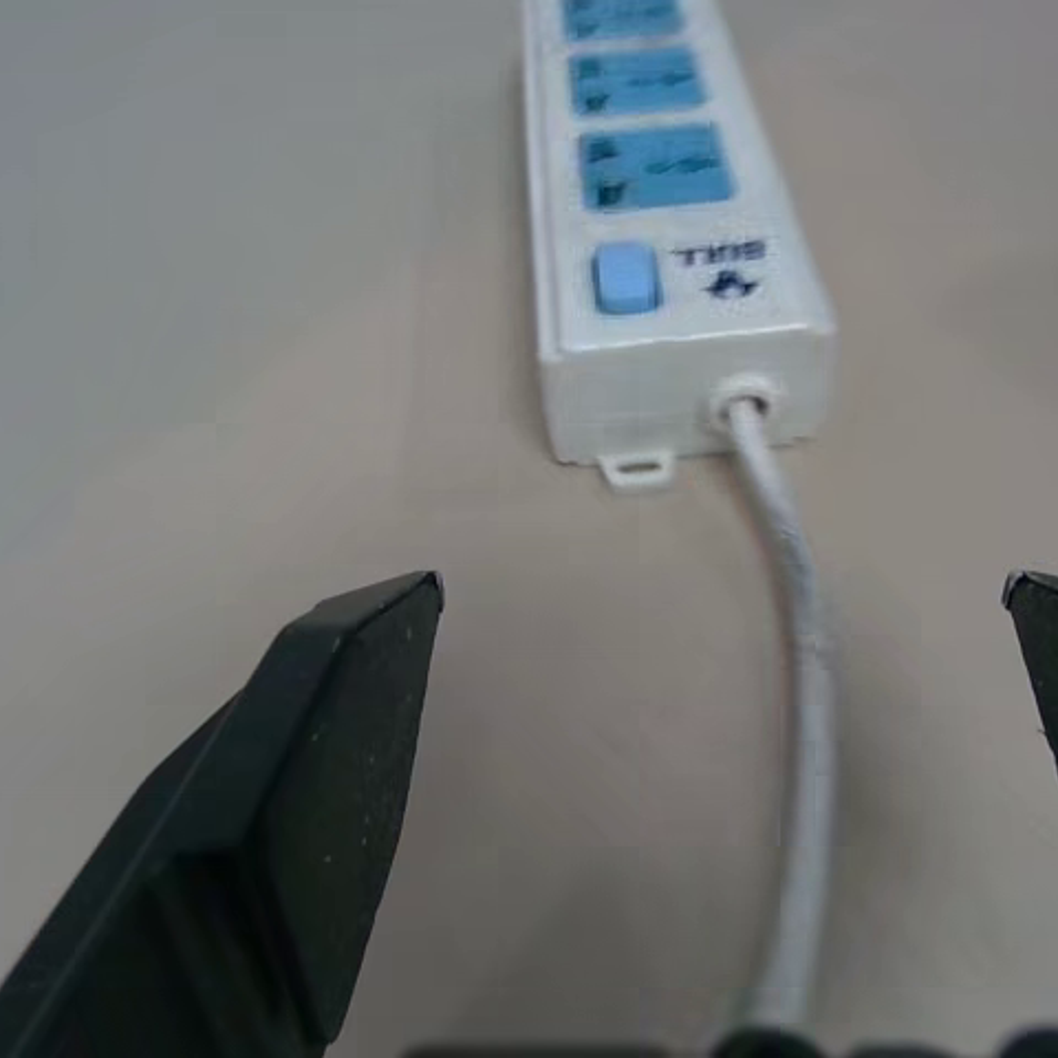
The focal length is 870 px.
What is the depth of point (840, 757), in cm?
14.0
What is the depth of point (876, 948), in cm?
12.4
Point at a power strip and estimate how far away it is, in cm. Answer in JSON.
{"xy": [679, 296], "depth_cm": 16.2}
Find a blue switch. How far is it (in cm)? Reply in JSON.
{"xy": [627, 265], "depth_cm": 16.3}
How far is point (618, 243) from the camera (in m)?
0.167
